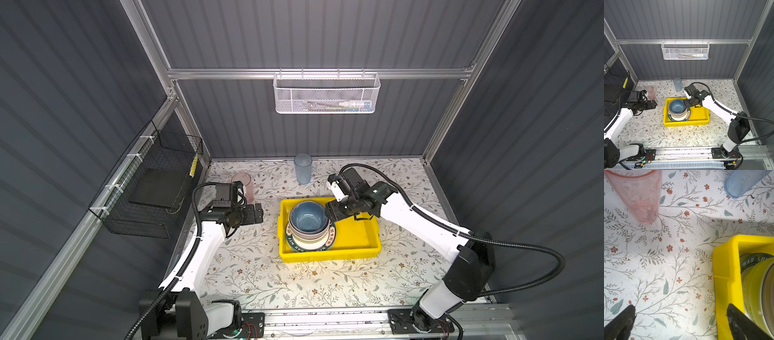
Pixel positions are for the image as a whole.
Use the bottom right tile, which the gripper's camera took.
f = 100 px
Input: to reach the green bowl located at column 756, row 287 do the jaws go right?
Output: yes
Input: how far is the green bowl located at column 756, row 287 in front of gripper along the direction its pointing
Report lengths in inches. Tell me briefly.
Output: 2.5 in forward.
